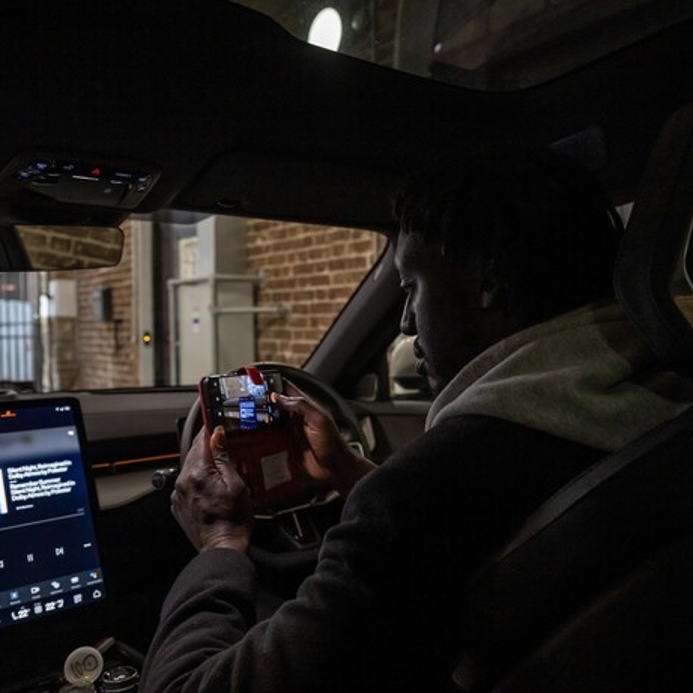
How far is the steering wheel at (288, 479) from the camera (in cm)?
120.9
